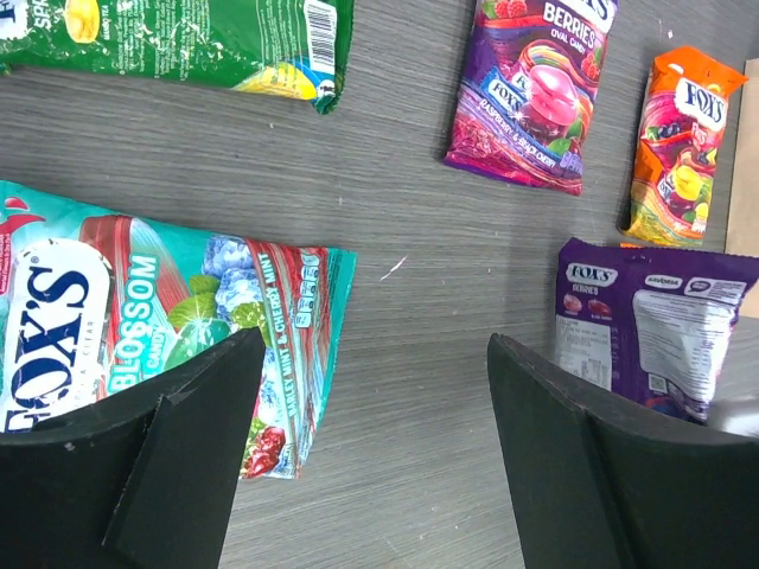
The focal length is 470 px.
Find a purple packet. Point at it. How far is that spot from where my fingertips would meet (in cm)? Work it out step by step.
Where the fingertips would meet: pixel (373, 339), depth: about 14.9 cm
Purple packet: pixel (646, 314), depth: about 30.8 cm
Ahead = object depth - fingertip depth = 30.8 - 14.9 = 15.9 cm
Right of the fingertips: about 18.0 cm
Down from the fingertips: about 0.2 cm
Total distance = sqrt(ahead^2 + right^2 + down^2) = sqrt(15.9^2 + 18.0^2 + 0.2^2) = 24.0 cm
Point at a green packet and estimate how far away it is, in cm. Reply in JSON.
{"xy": [282, 48], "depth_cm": 21.5}
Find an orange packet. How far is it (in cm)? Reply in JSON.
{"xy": [683, 119], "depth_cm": 40.6}
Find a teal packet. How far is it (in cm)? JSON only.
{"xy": [114, 296], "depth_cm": 19.2}
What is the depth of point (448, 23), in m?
0.29
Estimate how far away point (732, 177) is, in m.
0.52
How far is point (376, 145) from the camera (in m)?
0.28
